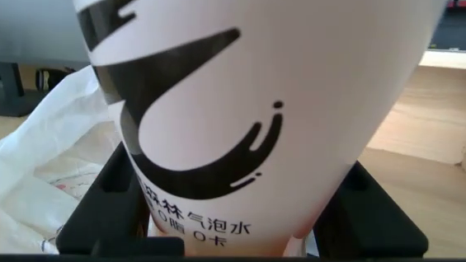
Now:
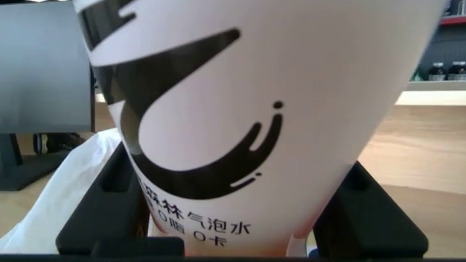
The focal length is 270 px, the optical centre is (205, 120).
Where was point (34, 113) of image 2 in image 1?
[35, 45]
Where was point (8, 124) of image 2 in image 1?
[10, 54]
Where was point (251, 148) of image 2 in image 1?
on the gripper
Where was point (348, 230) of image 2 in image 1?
on the gripper
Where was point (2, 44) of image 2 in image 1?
out of view
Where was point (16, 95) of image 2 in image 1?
[19, 26]
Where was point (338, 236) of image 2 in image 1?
on the gripper
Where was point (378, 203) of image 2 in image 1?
on the gripper
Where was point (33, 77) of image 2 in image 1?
[35, 8]
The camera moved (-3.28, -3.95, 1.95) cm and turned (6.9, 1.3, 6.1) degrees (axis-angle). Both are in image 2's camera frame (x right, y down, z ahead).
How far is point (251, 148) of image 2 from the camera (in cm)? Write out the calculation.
In image 1: it moves with the camera, so can't triangulate
Depth ≈ 5.5 cm
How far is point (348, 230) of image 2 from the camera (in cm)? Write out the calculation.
In image 1: it moves with the camera, so can't triangulate
Depth ≈ 7.0 cm
